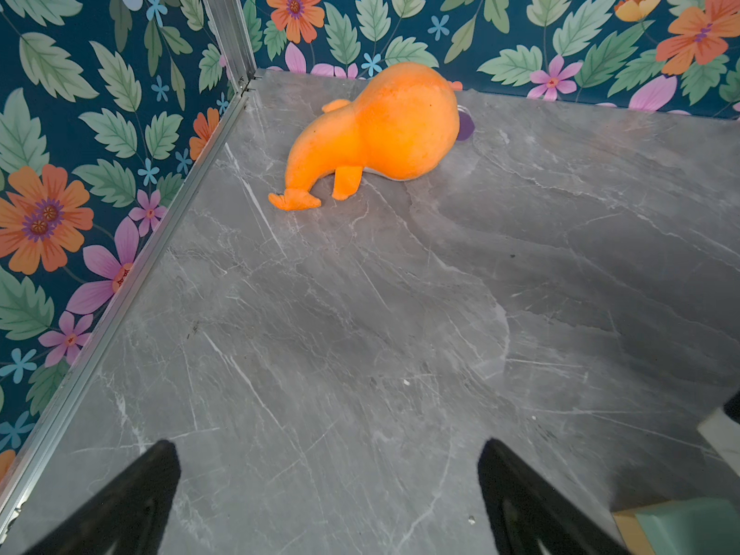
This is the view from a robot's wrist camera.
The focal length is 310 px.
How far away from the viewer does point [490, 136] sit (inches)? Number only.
16.9
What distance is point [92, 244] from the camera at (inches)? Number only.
12.7
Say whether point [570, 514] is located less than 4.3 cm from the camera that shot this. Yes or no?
No
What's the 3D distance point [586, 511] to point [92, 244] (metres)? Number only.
0.523
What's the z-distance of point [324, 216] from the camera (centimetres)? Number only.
36.7
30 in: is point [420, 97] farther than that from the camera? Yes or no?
No
